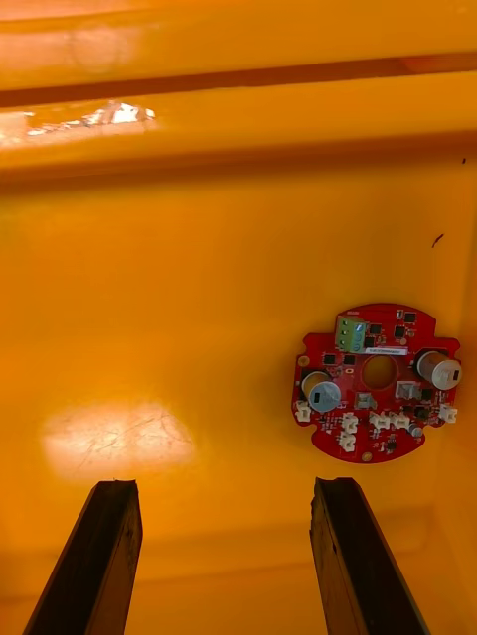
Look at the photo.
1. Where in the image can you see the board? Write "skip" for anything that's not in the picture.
364,402
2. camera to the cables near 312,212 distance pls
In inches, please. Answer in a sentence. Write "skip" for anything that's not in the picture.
skip
